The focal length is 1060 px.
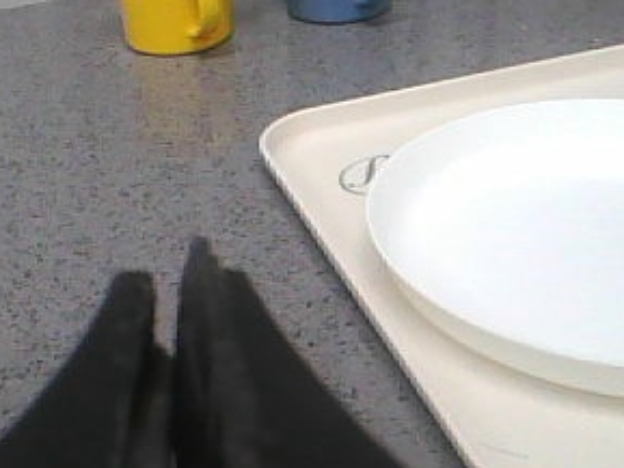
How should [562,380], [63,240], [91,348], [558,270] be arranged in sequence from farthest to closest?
[63,240], [558,270], [562,380], [91,348]

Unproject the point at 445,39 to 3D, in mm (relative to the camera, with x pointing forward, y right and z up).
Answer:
(614, 77, 112)

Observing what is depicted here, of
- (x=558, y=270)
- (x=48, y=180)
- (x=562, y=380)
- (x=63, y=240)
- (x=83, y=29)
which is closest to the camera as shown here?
(x=562, y=380)

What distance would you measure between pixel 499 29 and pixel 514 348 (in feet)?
1.059

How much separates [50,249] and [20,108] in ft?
0.515

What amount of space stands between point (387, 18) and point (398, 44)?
0.045 metres

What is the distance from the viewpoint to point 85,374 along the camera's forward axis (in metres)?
0.096

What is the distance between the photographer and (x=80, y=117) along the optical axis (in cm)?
55.2

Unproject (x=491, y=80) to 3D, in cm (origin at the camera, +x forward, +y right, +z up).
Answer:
(53.5, 8.9, 7.6)

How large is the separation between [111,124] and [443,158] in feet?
0.601

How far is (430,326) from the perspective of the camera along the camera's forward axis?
37.8cm

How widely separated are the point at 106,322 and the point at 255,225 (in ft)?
1.114

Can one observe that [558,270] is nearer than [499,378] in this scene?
No

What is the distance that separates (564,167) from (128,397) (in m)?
0.395

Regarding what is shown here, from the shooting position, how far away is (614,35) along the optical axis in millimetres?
603

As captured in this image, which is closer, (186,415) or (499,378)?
(186,415)

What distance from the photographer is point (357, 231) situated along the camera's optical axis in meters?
0.436

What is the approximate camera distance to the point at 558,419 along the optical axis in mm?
340

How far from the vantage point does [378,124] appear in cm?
51.8

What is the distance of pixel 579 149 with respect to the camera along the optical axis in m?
0.470

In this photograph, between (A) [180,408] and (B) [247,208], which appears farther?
(B) [247,208]

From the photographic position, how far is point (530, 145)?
1.550ft

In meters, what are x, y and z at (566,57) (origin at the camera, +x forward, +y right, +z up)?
(0.544, 0.127, 0.089)
